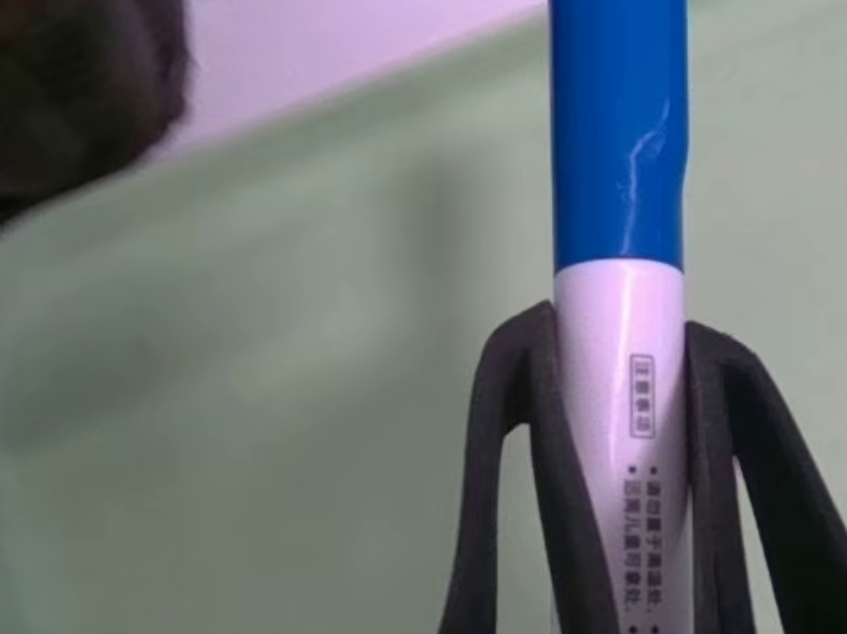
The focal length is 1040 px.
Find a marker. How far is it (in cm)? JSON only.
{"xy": [614, 2], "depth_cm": 11.5}
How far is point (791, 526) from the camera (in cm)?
10.0
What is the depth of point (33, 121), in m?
0.16
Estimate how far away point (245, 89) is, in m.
0.22
